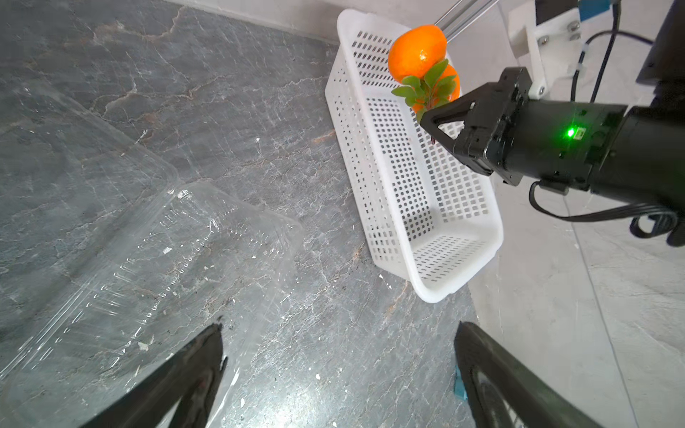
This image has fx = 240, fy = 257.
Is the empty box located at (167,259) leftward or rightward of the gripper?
left

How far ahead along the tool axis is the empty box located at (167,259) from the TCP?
roughly 11.7cm

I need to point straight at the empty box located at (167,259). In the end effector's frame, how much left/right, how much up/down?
left by 16.3cm, down by 5.6cm

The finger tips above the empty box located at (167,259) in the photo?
no

